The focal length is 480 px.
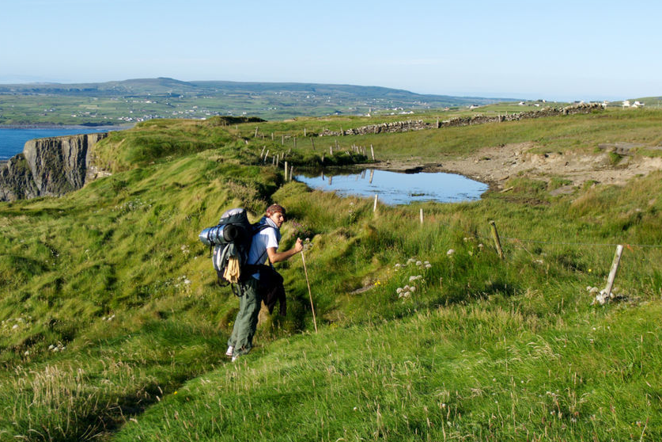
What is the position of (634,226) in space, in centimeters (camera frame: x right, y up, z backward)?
(1126, -22, -1808)

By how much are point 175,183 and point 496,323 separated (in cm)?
2486

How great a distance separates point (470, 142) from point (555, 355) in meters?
53.6

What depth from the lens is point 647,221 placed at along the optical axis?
18541 mm

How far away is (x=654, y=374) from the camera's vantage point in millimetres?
4874

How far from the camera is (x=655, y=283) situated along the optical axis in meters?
9.84

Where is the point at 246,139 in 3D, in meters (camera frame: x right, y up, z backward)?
(-10.25, 9.91, -58.46)

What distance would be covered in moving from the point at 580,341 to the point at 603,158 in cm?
3305

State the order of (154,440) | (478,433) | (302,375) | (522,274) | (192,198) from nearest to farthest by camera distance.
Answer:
(478,433) → (154,440) → (302,375) → (522,274) → (192,198)

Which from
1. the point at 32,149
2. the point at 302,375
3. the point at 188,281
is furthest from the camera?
the point at 32,149

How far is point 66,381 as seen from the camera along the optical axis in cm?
717

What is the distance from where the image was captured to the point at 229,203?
21323mm

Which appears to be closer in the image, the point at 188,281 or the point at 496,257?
the point at 496,257

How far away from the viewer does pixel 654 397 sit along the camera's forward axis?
4507 millimetres

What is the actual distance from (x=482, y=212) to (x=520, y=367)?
18.3m

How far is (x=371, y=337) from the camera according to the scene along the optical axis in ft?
25.7

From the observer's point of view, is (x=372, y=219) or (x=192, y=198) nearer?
(x=372, y=219)

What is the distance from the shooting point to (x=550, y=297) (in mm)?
9355

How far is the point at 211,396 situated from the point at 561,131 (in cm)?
5274

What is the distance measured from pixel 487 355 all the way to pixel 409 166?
41.8m

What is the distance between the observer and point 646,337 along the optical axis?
5700mm

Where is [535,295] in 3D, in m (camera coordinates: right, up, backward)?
(4.07, -1.48, -9.65)

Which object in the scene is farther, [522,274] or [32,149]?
[32,149]
